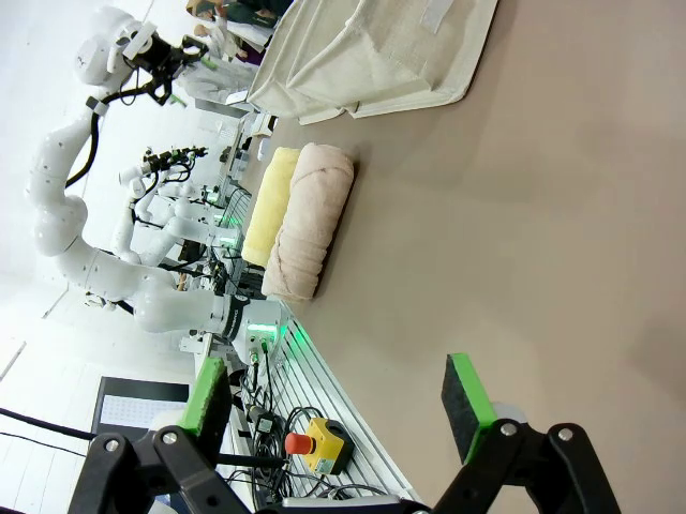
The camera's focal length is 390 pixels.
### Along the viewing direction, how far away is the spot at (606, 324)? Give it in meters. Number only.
0.177

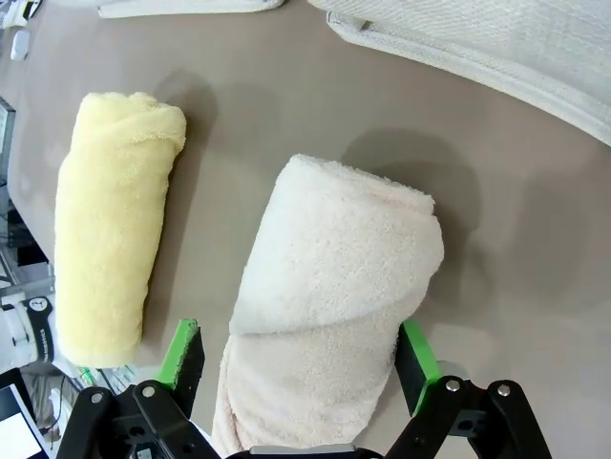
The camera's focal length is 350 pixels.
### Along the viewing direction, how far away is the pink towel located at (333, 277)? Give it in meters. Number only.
0.114

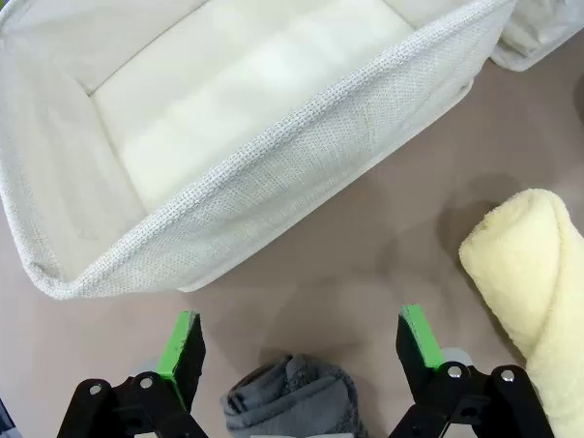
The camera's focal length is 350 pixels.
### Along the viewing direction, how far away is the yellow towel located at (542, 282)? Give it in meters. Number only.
0.153

